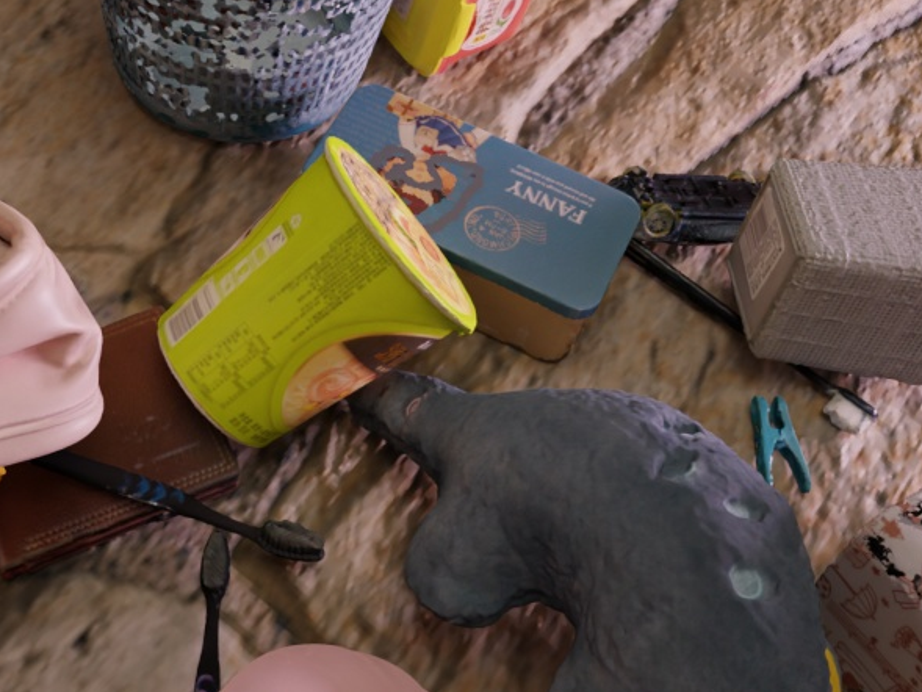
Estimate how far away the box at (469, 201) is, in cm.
76.2
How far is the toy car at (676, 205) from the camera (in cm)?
79.7
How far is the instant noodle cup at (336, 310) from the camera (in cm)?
67.9
